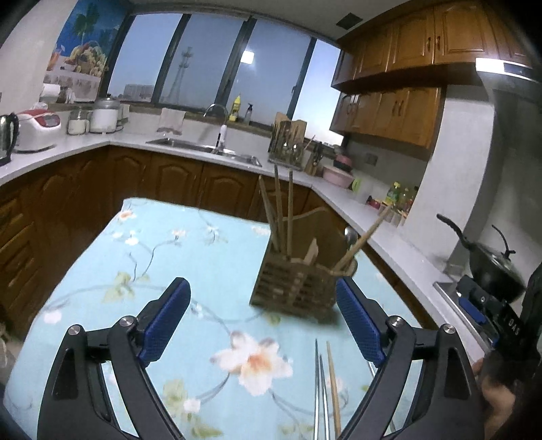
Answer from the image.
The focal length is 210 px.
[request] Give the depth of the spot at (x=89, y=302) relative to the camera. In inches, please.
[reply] 9 inches
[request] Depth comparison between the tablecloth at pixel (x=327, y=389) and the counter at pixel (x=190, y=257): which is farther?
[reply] the counter
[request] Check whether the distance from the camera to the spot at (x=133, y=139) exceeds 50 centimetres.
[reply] yes
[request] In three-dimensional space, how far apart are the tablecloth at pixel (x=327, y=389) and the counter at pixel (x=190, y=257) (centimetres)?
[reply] 35 centimetres
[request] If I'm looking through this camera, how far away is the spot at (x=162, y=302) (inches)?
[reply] 3 inches
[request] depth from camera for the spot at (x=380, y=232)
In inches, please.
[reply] 32 inches
